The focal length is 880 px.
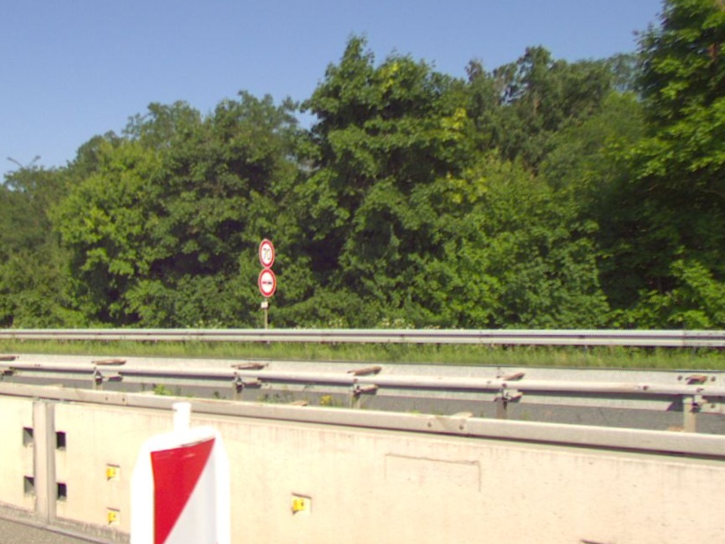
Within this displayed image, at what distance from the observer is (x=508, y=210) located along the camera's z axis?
81.3ft

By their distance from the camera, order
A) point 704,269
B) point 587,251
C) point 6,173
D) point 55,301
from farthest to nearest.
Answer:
point 6,173, point 55,301, point 587,251, point 704,269

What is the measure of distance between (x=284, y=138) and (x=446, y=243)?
5.73 meters

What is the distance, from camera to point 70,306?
110 ft

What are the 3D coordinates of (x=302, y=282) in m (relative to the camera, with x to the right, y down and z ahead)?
(-1.84, 0.31, 26.81)

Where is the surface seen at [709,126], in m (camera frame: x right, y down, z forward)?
(6.71, -2.80, 19.72)

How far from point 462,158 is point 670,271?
611cm

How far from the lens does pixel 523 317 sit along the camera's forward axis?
2346 cm

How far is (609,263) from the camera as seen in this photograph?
23.4 metres

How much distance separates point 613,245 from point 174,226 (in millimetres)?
12871

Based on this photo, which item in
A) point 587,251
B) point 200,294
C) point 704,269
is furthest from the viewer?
point 200,294

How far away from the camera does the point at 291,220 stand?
26817mm

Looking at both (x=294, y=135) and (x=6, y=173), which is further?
(x=6, y=173)

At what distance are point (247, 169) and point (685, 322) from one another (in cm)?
1481

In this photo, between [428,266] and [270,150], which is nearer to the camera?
[428,266]

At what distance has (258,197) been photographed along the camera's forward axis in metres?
26.6

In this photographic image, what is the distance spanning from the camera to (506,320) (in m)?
23.9

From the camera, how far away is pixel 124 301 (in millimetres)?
31612

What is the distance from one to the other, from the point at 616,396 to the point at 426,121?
1730 centimetres

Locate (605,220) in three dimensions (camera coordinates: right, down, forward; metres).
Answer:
(5.87, -1.21, 23.98)

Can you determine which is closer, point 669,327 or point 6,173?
point 669,327

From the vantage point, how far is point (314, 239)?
27.7 m

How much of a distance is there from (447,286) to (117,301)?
48.8ft
